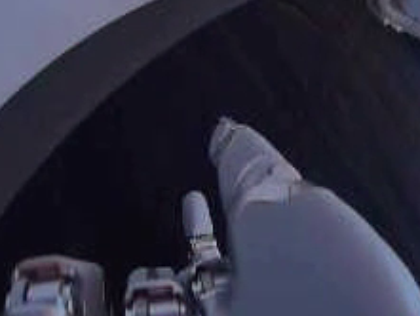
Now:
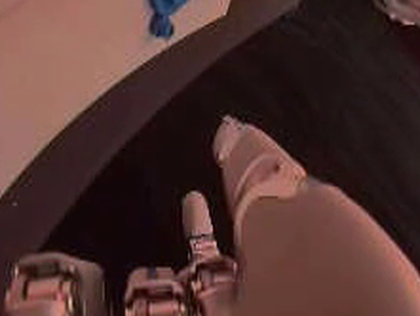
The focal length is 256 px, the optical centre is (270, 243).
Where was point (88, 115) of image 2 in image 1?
[63, 64]
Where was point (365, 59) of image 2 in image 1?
[360, 46]
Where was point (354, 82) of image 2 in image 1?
[347, 67]
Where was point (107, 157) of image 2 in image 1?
[83, 112]
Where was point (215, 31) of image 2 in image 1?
out of view
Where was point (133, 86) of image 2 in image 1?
[112, 40]
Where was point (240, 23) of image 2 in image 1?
out of view
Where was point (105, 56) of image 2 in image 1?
[82, 2]
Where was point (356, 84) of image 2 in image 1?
[349, 70]
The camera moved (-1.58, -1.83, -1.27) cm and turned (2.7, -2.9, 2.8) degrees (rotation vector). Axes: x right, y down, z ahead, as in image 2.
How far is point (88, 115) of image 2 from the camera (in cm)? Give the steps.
In image 1: (63, 64)
Lens distortion: too large to triangulate
Depth ≈ 20.9 cm
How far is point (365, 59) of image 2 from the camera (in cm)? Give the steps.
In image 1: (360, 46)
Lens distortion: too large to triangulate
Depth ≈ 140.6 cm
